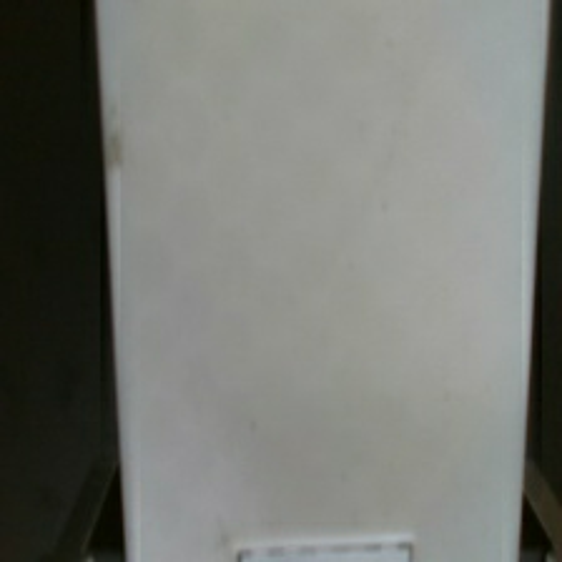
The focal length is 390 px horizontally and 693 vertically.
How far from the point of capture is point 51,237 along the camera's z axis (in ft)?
0.69

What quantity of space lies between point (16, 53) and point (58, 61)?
0.02 metres

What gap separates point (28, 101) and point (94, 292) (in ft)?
0.20

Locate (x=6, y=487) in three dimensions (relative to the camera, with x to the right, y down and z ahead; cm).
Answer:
(-15.9, 6.8, 22.6)

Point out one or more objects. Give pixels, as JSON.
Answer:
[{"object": "cabinet", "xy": [314, 252]}]

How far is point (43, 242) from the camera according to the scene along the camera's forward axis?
0.21 m

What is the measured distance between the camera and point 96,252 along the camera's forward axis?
21.2 cm

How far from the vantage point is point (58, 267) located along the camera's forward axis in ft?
0.70

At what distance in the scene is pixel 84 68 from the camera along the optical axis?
20.0 cm

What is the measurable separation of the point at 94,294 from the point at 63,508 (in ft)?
0.25

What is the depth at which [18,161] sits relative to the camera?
20.5cm

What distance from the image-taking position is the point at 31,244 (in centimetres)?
21.0

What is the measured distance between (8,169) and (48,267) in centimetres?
3.4

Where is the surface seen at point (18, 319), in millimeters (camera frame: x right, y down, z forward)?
(-144, 13, 215)

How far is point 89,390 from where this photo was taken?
0.22 m
